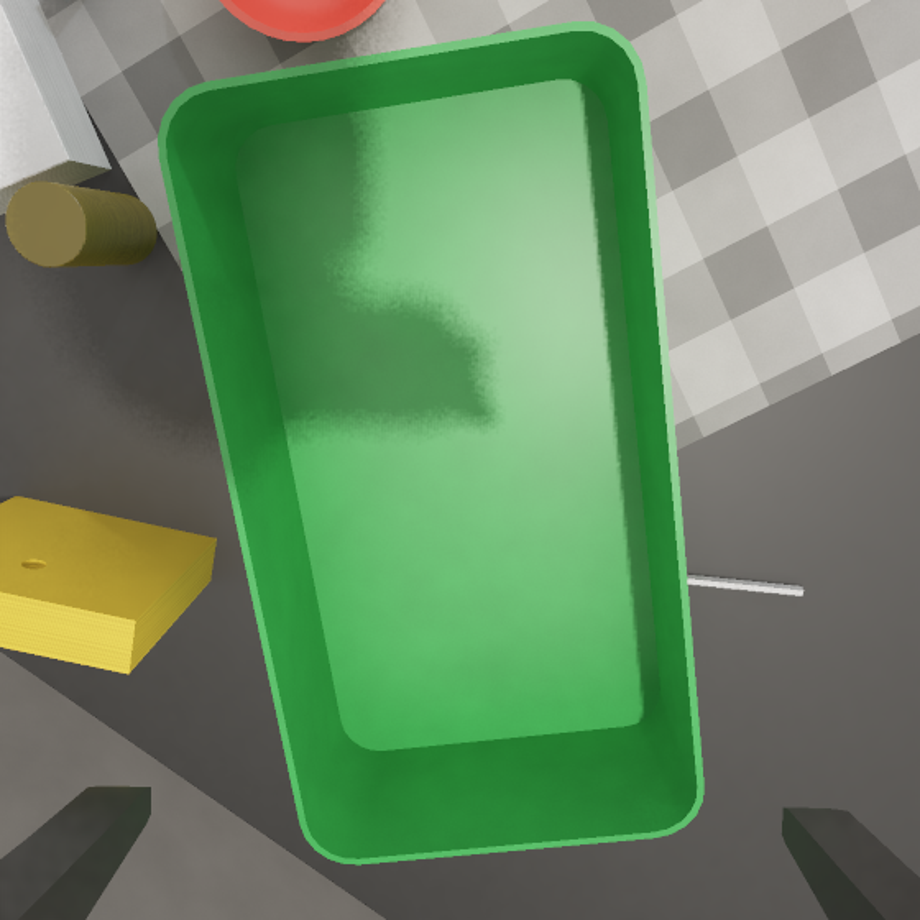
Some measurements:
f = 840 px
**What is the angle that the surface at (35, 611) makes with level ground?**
0 deg

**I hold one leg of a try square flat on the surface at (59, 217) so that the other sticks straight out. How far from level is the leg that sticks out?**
90 deg

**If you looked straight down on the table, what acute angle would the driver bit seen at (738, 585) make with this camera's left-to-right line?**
5 deg

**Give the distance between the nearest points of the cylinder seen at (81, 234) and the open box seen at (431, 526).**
0.034 m

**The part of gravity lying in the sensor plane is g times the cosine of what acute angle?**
76 deg

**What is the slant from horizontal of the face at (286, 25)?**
56 deg

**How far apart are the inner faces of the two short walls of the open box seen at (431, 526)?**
0.274 m

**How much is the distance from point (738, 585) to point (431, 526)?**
0.135 m

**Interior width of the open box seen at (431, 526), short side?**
0.146 m

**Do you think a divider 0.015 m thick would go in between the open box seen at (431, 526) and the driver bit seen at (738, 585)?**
no

